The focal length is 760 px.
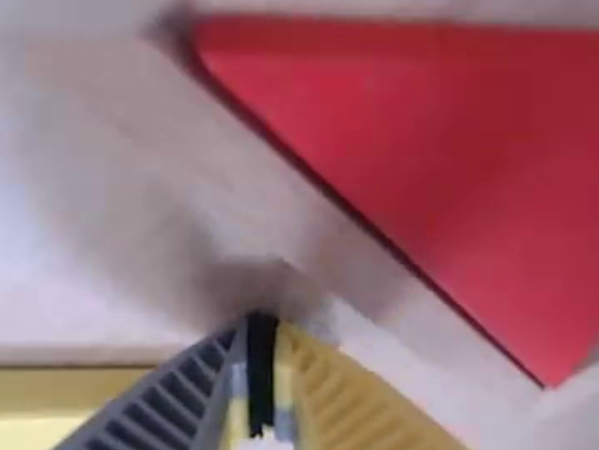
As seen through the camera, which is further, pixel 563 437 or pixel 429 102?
pixel 563 437

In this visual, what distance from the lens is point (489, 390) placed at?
14.1 cm

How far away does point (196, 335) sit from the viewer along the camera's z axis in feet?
0.397

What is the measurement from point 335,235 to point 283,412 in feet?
0.096

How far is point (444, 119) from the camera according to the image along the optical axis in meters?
0.088

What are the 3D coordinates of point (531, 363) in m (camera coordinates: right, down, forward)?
(0.041, 0.024, 0.134)

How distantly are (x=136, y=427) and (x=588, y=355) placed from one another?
0.275 feet

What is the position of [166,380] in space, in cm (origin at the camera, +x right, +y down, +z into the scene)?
(-1.9, 2.2, 10.6)

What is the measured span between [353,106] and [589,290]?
0.191 ft

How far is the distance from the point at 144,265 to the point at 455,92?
0.159ft

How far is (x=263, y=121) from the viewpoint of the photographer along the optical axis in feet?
0.279

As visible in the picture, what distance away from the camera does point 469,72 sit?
0.276 feet

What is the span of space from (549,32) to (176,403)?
6.6cm

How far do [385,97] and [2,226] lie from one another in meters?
0.050

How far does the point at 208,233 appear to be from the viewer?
10.4 centimetres

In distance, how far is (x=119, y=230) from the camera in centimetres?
10.0

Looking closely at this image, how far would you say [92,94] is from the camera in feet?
0.270

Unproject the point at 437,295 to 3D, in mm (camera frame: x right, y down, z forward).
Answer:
(21, 11, 117)

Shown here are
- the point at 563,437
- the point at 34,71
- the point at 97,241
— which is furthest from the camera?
the point at 563,437

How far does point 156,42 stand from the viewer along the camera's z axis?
0.078m

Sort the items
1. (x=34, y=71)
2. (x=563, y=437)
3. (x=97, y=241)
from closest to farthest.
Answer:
1. (x=34, y=71)
2. (x=97, y=241)
3. (x=563, y=437)

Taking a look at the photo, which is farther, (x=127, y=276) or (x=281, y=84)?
(x=127, y=276)

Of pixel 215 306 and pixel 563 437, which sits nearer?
pixel 215 306
